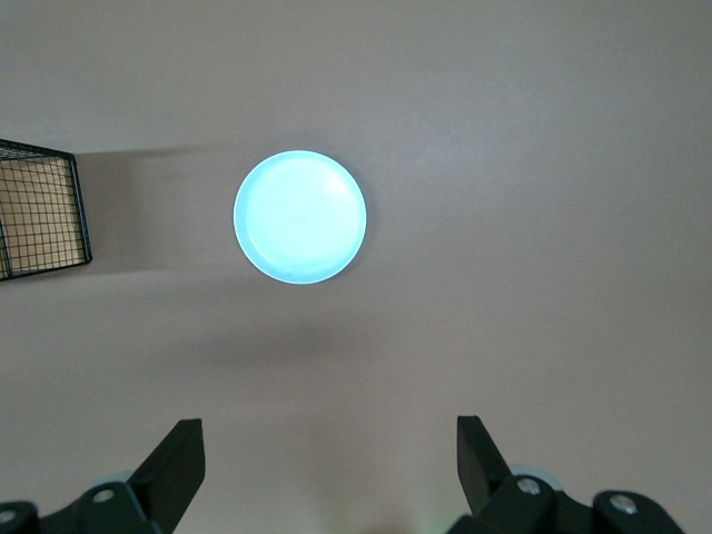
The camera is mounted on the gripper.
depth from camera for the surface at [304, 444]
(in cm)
67.0 cm, roughly.
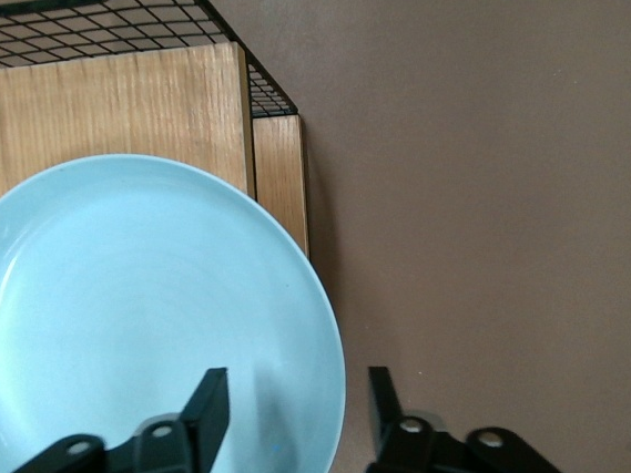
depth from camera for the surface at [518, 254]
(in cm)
32.5 cm, roughly.
